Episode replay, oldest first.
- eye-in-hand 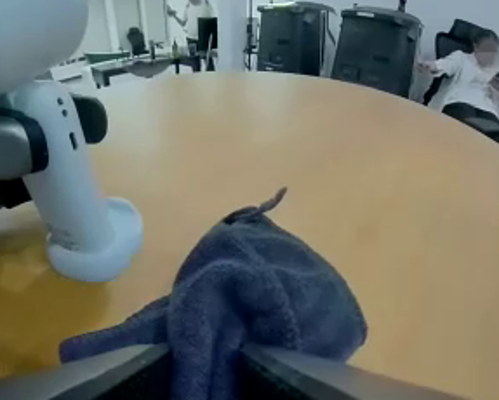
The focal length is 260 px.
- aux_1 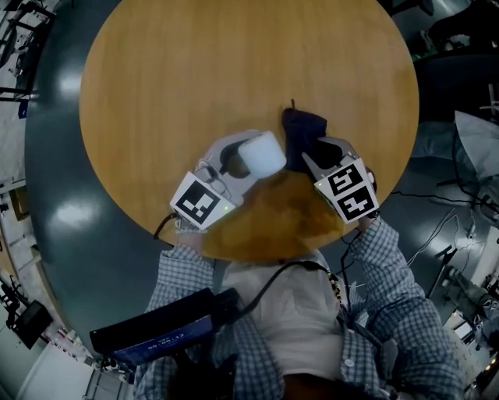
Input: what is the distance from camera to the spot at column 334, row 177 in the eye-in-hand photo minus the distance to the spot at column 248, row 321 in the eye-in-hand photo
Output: About 19.2 centimeters further away.
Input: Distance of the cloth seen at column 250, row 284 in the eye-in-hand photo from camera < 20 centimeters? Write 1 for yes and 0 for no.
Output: 1
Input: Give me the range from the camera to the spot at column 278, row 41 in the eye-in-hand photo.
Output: Maybe 211.0 centimeters.
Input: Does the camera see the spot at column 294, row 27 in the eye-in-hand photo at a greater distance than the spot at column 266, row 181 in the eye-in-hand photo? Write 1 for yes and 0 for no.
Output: 1
